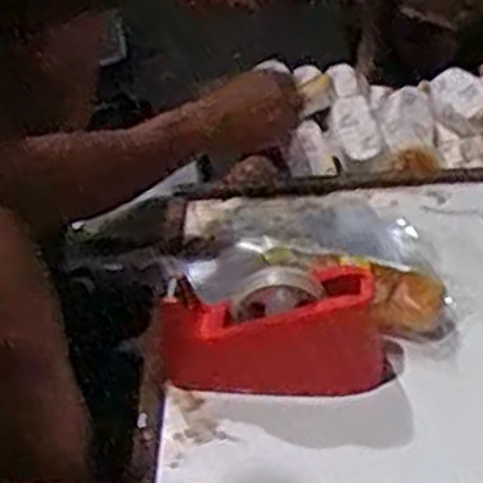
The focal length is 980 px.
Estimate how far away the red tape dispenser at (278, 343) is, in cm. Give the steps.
Edges: (162, 367), (379, 327)
True size ≈ 20.4 cm
Size in the image = √((379 − 162)² + (367 − 327)²) = 221 px
Distance = focal length × true size ÷ size in the image = 980 × 20.4 ÷ 221 = 90.5 cm
